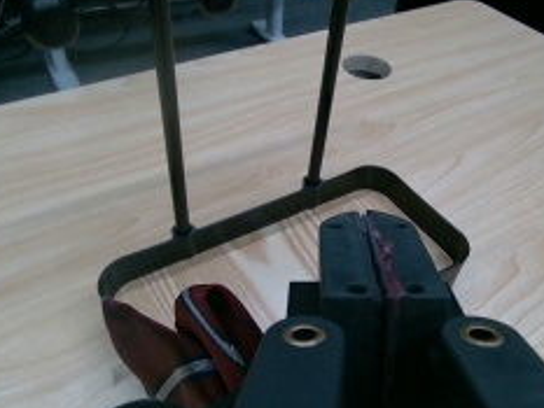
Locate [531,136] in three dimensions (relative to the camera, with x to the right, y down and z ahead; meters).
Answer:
(0.228, -0.060, 0.431)

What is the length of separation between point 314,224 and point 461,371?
269 millimetres

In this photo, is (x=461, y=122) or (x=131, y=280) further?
(x=461, y=122)

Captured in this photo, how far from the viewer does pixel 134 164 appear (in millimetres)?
383

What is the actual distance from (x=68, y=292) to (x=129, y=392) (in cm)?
7.6

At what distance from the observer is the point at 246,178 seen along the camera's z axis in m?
0.376

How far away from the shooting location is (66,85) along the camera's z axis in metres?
1.570

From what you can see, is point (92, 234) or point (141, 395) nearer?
point (141, 395)

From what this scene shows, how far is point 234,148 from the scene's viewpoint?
15.79 inches

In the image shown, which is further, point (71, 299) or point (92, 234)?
point (92, 234)

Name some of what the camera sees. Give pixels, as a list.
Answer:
- dark red strap (190,341)

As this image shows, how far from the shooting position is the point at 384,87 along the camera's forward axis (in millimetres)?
477

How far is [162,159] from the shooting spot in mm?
387

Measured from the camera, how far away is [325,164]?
392 millimetres

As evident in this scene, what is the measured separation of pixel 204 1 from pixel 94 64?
5.567 feet

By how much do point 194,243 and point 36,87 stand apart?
153.3cm

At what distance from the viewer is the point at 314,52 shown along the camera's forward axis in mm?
519

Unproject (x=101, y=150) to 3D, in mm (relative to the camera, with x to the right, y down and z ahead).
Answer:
(-127, -40, 393)
